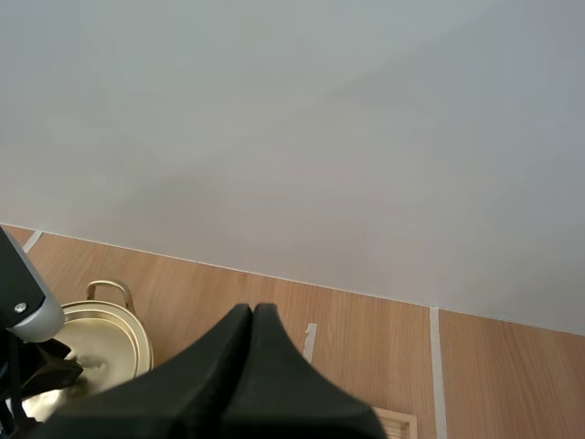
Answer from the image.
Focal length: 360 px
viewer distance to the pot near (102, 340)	38.4 cm.
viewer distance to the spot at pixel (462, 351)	45.6 cm.
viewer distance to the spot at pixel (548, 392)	42.6 cm.
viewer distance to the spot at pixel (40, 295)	23.2 cm.
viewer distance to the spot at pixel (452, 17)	22.9 cm.
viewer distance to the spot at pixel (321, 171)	35.2 cm.
